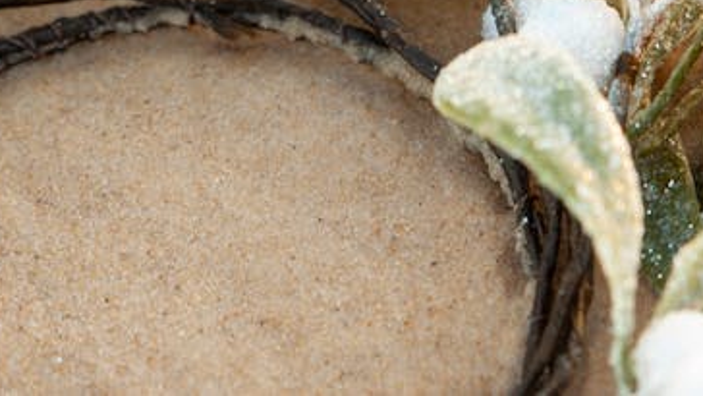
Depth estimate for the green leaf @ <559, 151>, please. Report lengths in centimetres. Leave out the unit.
22.5
